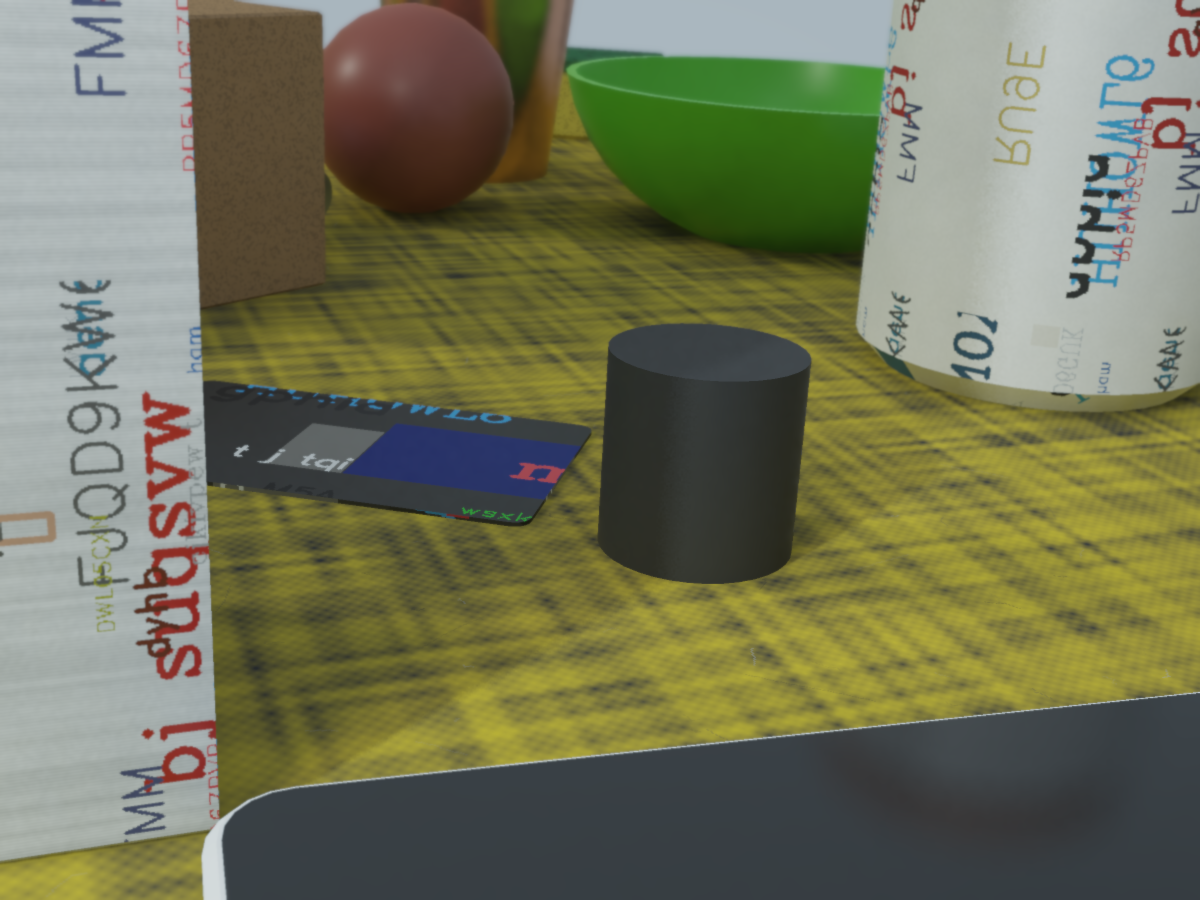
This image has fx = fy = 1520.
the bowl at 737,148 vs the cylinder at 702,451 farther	the bowl
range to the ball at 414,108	18.3 in
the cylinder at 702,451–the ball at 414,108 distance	10.3 in
